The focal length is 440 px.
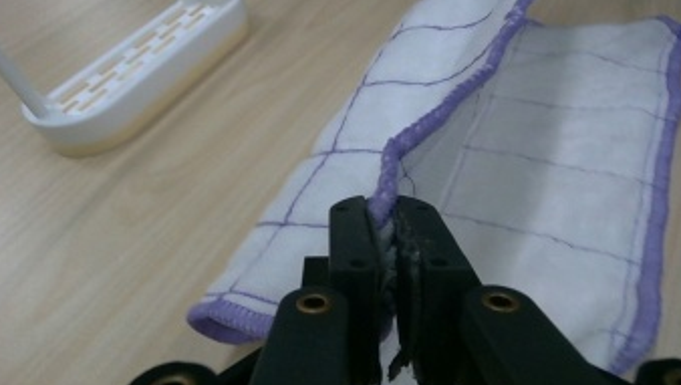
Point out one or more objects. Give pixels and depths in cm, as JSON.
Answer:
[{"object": "cloth", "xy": [545, 152], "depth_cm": 21.8}]

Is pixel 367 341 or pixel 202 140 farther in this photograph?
pixel 202 140

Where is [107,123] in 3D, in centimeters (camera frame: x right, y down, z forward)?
(-13.0, -3.8, 24.5)

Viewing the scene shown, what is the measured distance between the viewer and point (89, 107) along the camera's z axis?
0.27m

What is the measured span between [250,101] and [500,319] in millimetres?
233

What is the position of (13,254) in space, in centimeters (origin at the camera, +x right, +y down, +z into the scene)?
(-16.1, 3.1, 21.4)

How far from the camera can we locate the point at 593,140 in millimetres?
219

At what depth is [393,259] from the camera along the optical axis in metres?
0.09

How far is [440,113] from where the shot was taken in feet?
0.47

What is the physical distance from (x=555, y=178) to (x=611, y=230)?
0.04 m

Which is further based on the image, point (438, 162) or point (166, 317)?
point (438, 162)

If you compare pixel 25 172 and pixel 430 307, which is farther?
pixel 25 172

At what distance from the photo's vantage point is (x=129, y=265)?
202 millimetres

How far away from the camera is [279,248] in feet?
0.48

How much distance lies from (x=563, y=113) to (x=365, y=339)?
206 millimetres

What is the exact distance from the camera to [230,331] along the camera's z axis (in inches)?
6.37

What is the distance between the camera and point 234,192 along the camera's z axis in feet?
0.73
